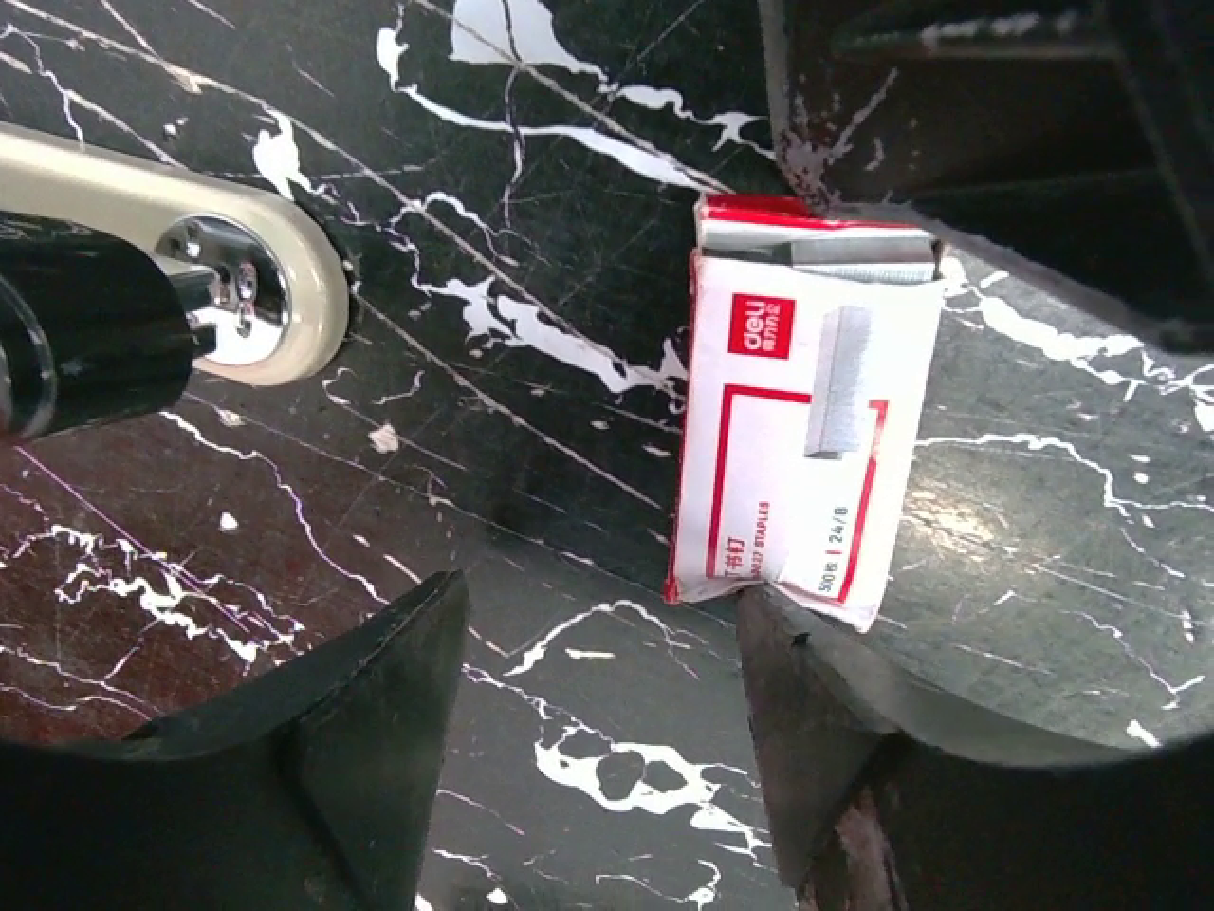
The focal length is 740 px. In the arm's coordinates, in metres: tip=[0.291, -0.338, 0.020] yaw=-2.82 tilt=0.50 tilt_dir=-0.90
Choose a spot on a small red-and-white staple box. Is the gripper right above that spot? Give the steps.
Small red-and-white staple box: at (816, 446)
Where the gripper would land: (605, 544)
Error right in the picture ≈ 0.039 m
Error up in the picture ≈ 0.030 m
Picture right, in the arm's axes = (cos(yaw), sin(yaw)) = (cos(-2.82), sin(-2.82)) = (-0.949, -0.316)
Picture up, in the arm's axes = (-sin(yaw), cos(yaw)) = (0.316, -0.949)
Move = error right * picture right + error up * picture up = 0.039 * (-0.949, -0.316) + 0.030 * (0.316, -0.949) = (-0.028, -0.041) m
Target = tip + move = (0.291, -0.338) + (-0.028, -0.041) = (0.263, -0.379) m
Length of the move = sqrt((-0.028)^2 + (-0.041)^2) = 0.050 m
Lined up (within 0.02 m)? 0.050 >= 0.02, so no
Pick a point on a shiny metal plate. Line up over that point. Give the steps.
Shiny metal plate: at (247, 285)
Where the gripper would land: (605, 544)
Error right in the picture ≈ -0.066 m
Error up in the picture ≈ 0.052 m
Picture right, in the arm's axes = (cos(yaw), sin(yaw)) = (cos(-2.82), sin(-2.82)) = (-0.949, -0.316)
Picture up, in the arm's axes = (-sin(yaw), cos(yaw)) = (0.316, -0.949)
Move = error right * picture right + error up * picture up = -0.066 * (-0.949, -0.316) + 0.052 * (0.316, -0.949) = (0.079, -0.028) m
Target = tip + move = (0.291, -0.338) + (0.079, -0.028) = (0.370, -0.366) m
Length of the move = sqrt(0.079^2 + (-0.028)^2) = 0.084 m
Lined up before moving (within 0.02 m)? 0.084 >= 0.02, so no
